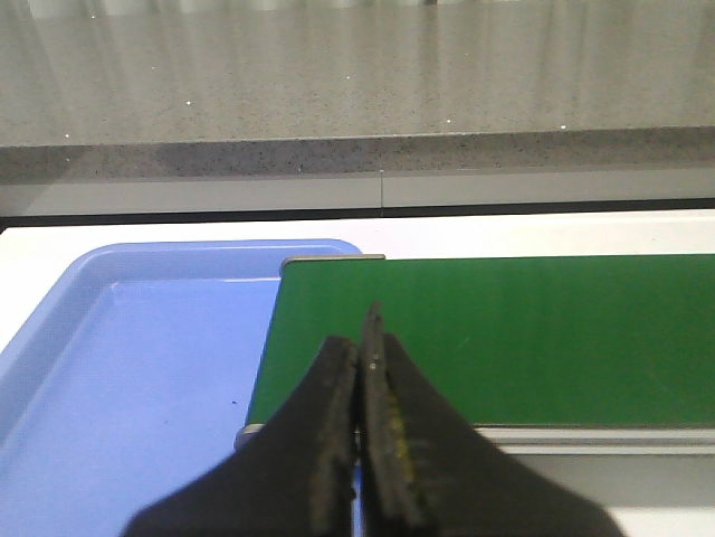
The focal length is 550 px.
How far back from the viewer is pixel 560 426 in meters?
0.288

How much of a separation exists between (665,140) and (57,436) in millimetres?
574

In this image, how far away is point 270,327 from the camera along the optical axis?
35.8cm

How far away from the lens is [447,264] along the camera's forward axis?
1.337 ft

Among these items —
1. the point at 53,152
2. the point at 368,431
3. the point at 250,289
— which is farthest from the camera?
the point at 53,152

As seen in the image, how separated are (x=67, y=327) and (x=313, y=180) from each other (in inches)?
10.40

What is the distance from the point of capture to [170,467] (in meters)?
0.350

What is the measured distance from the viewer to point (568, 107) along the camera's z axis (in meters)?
0.574

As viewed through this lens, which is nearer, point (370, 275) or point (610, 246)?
point (370, 275)

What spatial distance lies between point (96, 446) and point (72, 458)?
15 millimetres

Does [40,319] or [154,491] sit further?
[40,319]

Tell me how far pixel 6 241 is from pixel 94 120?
0.514 feet

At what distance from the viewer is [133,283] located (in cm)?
50.8

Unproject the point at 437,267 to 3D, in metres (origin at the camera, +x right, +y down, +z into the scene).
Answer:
(0.058, 0.016, 0.404)

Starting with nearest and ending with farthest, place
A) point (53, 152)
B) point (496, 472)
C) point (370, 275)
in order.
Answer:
point (496, 472), point (370, 275), point (53, 152)

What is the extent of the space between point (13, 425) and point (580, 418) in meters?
0.362

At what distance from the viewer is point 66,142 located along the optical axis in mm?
560

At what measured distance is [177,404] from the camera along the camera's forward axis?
39.0 centimetres

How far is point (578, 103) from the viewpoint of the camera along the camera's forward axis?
1.908 feet

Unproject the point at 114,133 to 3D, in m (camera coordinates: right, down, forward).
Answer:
(-0.253, -0.116, 0.575)

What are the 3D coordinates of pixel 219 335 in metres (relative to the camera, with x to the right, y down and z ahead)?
(-0.113, 0.072, 0.448)

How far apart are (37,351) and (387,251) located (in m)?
0.304

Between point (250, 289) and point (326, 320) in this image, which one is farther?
point (250, 289)
